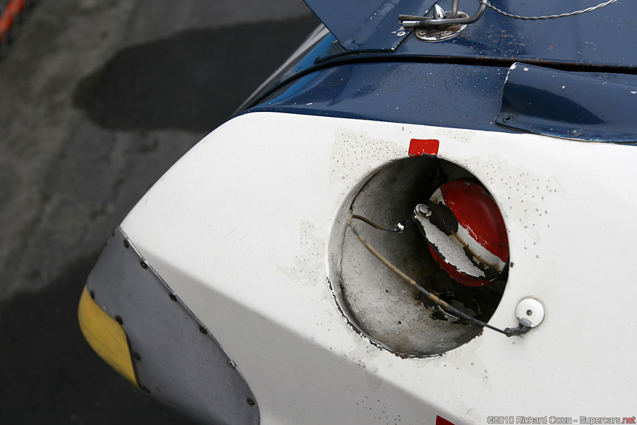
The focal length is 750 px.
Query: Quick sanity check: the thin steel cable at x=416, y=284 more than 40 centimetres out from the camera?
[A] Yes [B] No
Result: A
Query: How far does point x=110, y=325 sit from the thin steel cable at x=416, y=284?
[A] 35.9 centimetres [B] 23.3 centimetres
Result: A
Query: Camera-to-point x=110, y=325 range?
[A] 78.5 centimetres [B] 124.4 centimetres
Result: A
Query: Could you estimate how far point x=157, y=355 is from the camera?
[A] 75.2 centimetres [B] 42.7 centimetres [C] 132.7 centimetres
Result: A
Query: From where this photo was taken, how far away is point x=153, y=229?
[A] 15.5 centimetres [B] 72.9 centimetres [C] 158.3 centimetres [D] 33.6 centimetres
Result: B
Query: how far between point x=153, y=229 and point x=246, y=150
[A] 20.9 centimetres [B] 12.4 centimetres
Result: B
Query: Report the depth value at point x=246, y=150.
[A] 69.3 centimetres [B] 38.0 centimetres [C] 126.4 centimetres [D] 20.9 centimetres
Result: A
